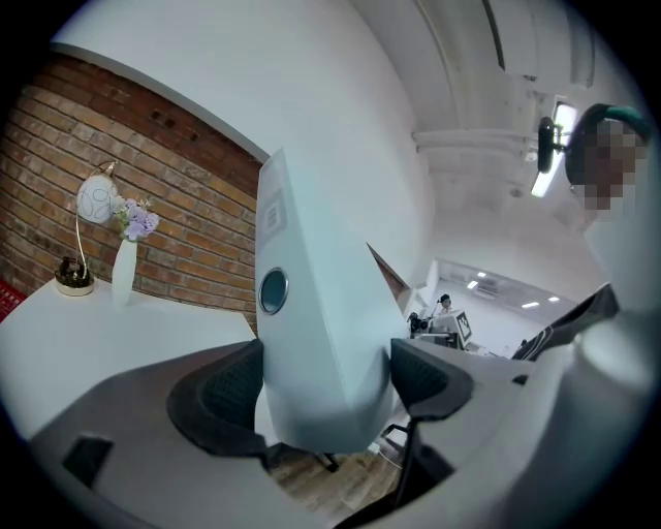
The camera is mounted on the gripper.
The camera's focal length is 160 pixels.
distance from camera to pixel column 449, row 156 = 152.5 centimeters
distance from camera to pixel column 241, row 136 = 42.5 centimeters
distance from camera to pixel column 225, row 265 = 62.9 centimeters
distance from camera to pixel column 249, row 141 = 44.3 centimeters
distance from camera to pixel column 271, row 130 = 47.0 centimeters
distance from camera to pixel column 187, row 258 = 50.4 centimeters
